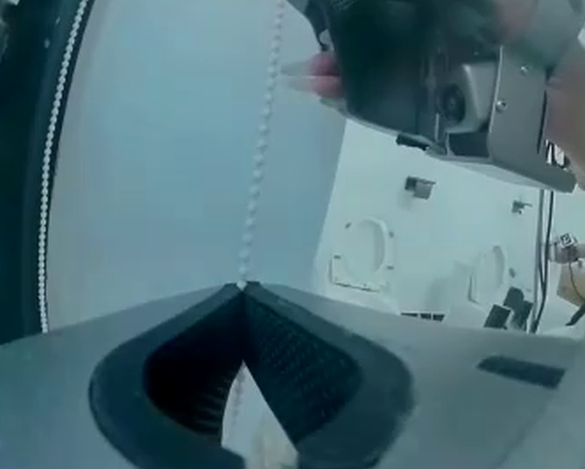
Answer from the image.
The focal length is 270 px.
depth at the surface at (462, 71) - 9.6 centimeters
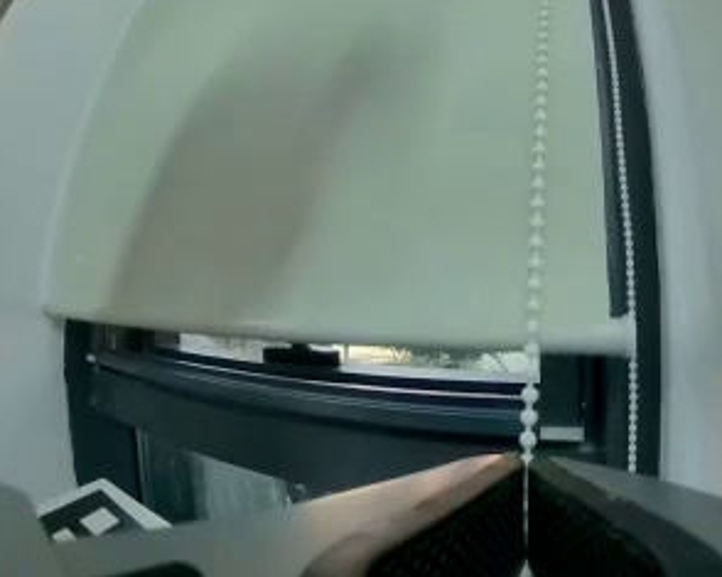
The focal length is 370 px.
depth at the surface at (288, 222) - 28.9 centimeters
